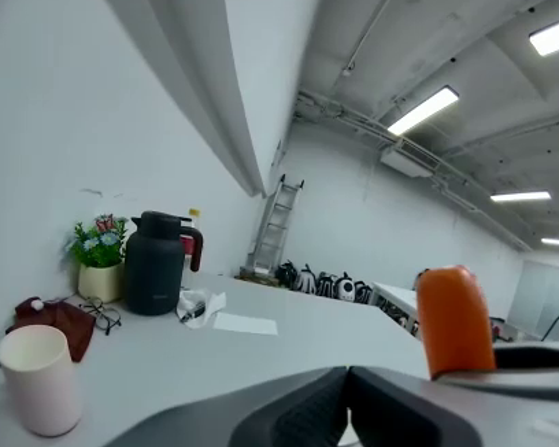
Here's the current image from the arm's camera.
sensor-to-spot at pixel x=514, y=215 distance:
3.18m
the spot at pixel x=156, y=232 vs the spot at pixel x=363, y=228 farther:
the spot at pixel x=363, y=228
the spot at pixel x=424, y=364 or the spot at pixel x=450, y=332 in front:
the spot at pixel x=450, y=332
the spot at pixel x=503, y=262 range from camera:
3.44m
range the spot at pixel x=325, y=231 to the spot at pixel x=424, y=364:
3.31m
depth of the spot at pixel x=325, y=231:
3.64m
